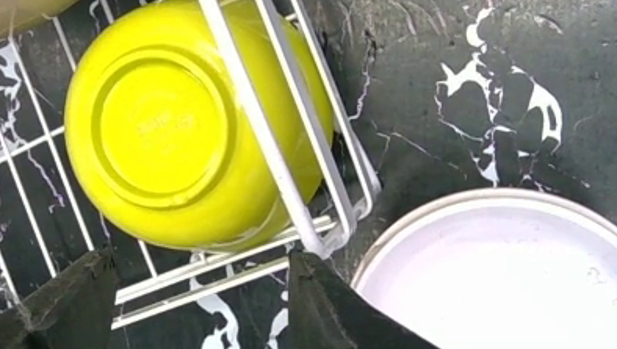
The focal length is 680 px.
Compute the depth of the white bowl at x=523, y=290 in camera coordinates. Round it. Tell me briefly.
Its depth is about 11 inches.
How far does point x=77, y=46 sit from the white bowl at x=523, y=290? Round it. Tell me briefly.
About 10 inches, straight-line.
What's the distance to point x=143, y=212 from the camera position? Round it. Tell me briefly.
Close to 10 inches.
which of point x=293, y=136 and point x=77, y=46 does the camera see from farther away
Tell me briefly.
Point x=77, y=46 is the more distant one.
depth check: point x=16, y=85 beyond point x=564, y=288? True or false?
true
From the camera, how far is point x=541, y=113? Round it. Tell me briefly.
It's about 12 inches away.
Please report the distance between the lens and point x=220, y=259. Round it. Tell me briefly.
The depth is 13 inches.
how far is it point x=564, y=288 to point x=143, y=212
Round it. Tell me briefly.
Somewhere around 6 inches.
